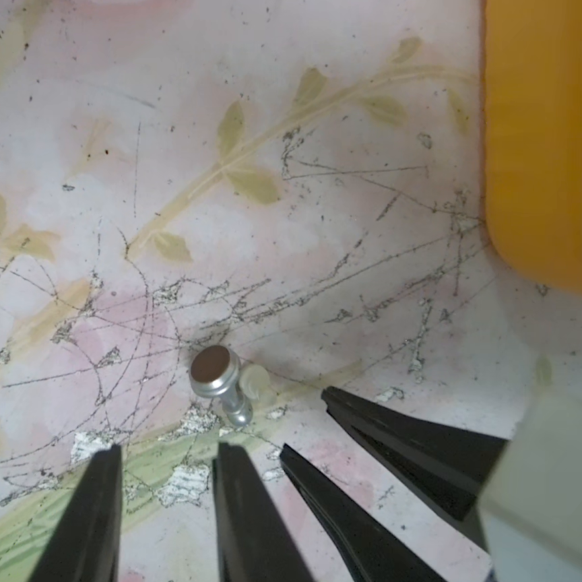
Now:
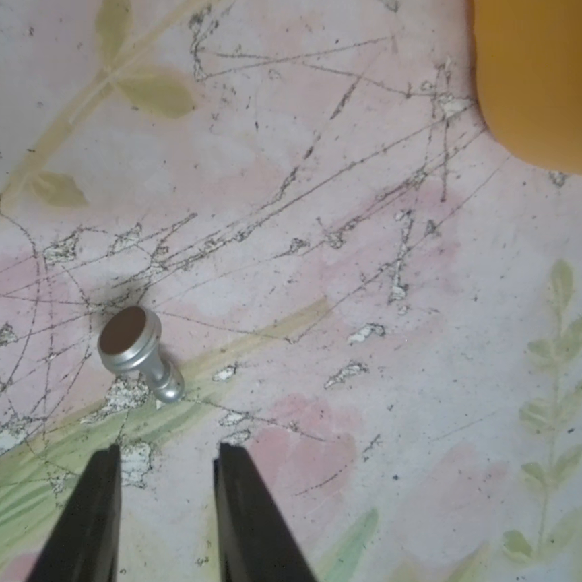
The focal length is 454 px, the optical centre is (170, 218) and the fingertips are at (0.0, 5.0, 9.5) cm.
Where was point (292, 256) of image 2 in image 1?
[338, 323]
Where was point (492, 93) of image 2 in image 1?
[495, 216]
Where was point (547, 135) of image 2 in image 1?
[534, 252]
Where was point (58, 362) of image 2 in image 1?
[149, 384]
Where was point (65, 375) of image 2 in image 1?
[152, 397]
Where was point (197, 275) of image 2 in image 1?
[265, 328]
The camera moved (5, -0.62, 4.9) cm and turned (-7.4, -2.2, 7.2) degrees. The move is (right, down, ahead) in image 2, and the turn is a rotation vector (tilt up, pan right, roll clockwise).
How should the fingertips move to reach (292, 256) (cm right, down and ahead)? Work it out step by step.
Match in image 1: (338, 323)
Lens distortion: small
With the camera's turn undone = (338, 323) rotated by (7.4, 2.2, -7.2) degrees = (363, 241)
Disparity in x = 363 − 292 = 71 px
Pixels from centre = 363 − 170 = 193 px
Depth = (focal length × move right − pixels from centre × move ahead) / disparity = (454 × 5 − 193 × 4.9) / 71 = (2270 − 945.7) / 71 = 1324.3 / 71 = 18.7 cm
Right of the camera ≈ 5.0 cm
Down from the camera ≈ 1.4 cm
Offset = (right, down, depth) − fingertips = (5.0, 1.4, 18.7) − (0.0, 5.0, 9.5) = (5.0, -3.6, 9.2) cm
Would closing now pinch that exact spot? no
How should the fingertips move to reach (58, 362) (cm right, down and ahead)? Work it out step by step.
Match in image 1: (149, 384)
Lens distortion: small
With the camera's turn undone = (149, 384) rotated by (7.4, 2.2, -7.2) degrees = (183, 320)
Disparity in x = 183 − 58 = 125 px
Pixels from centre = 183 − 170 = 13 px
Depth = (focal length × move right − pixels from centre × move ahead) / disparity = (454 × 5 − 13 × 4.9) / 125 = (2270 − 63.7) / 125 = 2206.3 / 125 = 17.7 cm
Right of the camera ≈ -4.4 cm
Down from the camera ≈ 5.2 cm
Offset = (right, down, depth) − fingertips = (-4.4, 5.2, 17.7) − (0.0, 5.0, 9.5) = (-4.4, 0.2, 8.2) cm
Would closing now pinch that exact spot? no
